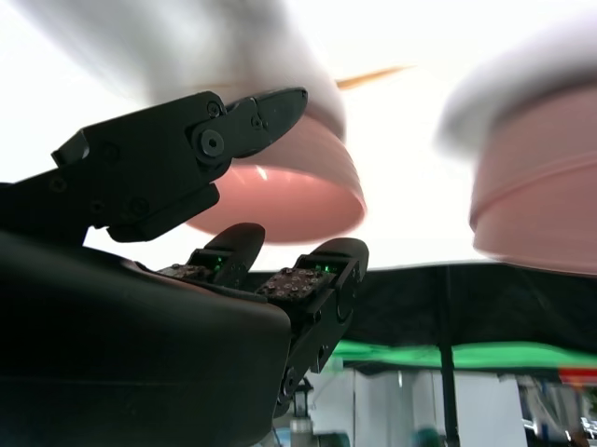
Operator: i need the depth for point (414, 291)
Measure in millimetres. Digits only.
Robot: 944
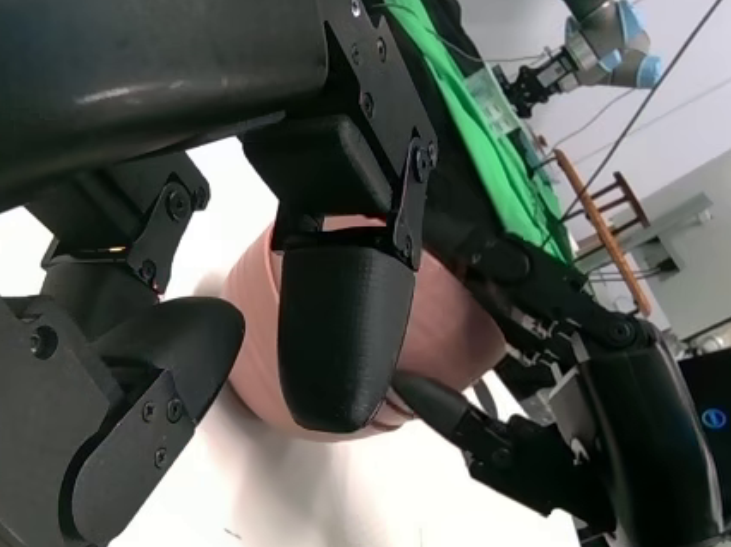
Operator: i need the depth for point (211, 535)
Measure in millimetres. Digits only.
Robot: 266
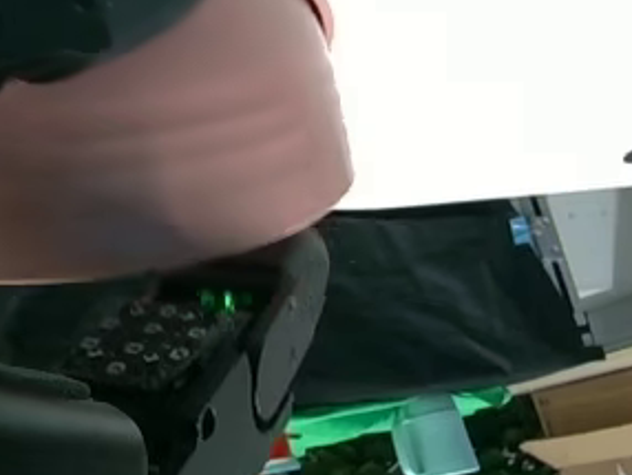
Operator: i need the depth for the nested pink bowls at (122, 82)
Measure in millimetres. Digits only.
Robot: 119
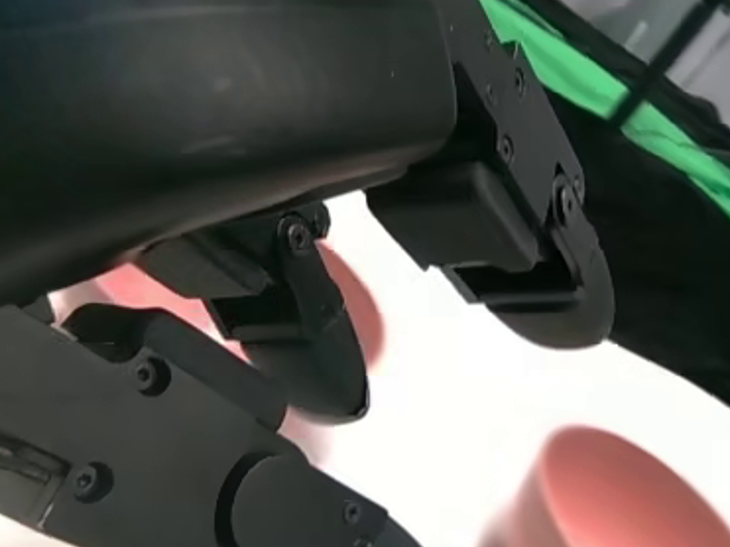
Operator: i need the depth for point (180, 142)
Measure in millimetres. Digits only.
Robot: 65
